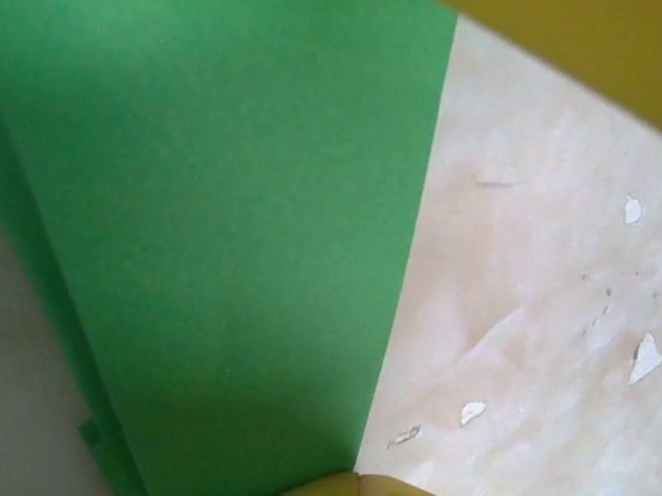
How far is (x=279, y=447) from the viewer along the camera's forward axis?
0.080m

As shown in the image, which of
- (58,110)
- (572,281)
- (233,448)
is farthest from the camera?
(572,281)

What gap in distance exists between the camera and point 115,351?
0.064 m

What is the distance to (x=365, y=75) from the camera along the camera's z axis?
71mm

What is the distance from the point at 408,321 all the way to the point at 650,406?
0.099m

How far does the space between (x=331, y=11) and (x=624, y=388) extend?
11.8 cm

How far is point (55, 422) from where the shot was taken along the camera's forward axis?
0.064 metres

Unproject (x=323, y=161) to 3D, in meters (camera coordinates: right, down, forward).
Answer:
(-0.001, -0.010, 0.072)

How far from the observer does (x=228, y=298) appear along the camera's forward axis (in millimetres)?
69

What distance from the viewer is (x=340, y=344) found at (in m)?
0.082

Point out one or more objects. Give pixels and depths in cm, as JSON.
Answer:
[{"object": "green sheet", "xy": [224, 217], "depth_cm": 6.6}]

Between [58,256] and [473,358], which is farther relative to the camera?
[473,358]

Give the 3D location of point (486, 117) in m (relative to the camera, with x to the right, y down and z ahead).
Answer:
(0.023, -0.020, 0.092)

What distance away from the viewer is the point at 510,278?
105 millimetres

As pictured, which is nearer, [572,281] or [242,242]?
[242,242]

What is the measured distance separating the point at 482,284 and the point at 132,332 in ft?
0.194

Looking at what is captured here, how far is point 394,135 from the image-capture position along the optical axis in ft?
0.251
